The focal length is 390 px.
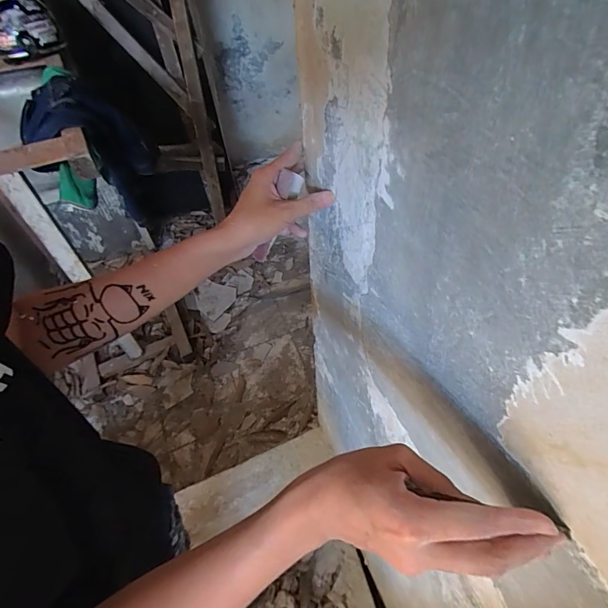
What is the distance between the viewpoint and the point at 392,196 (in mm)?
279

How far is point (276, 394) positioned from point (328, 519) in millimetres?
1460

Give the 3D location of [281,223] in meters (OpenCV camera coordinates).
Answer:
(-0.021, -0.081, 0.387)

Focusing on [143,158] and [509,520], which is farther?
[143,158]

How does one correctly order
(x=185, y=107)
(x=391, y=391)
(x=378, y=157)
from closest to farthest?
(x=378, y=157) < (x=391, y=391) < (x=185, y=107)

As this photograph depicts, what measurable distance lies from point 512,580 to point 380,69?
0.399 metres

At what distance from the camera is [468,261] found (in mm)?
223

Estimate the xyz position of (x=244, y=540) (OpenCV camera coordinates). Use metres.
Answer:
(-0.037, 0.150, 0.267)

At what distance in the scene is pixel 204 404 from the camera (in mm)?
1684

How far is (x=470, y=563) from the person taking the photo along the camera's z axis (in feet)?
0.727

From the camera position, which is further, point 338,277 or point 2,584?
point 338,277

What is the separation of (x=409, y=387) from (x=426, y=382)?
45 millimetres

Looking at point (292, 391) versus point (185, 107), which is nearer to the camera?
point (292, 391)

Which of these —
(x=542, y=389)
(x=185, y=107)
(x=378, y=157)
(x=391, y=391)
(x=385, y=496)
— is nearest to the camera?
(x=542, y=389)

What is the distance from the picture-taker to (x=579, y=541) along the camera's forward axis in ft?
0.735

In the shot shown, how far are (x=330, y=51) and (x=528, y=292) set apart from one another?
0.756 ft

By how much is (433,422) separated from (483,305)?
16.8 centimetres

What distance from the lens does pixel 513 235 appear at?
182 mm

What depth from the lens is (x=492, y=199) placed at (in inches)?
7.34

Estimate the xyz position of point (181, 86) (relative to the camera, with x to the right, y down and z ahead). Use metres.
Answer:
(-0.579, -1.047, 1.854)

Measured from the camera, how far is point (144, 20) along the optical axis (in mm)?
1762

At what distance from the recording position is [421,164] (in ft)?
0.757

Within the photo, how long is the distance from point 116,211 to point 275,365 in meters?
1.122
